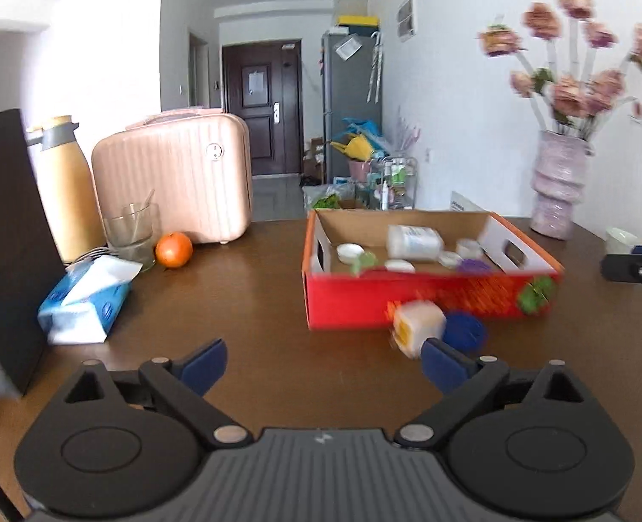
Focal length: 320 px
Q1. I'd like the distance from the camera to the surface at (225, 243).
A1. 58.4 cm

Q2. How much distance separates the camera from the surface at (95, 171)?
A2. 46.8 cm

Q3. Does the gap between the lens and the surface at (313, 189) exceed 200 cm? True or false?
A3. true

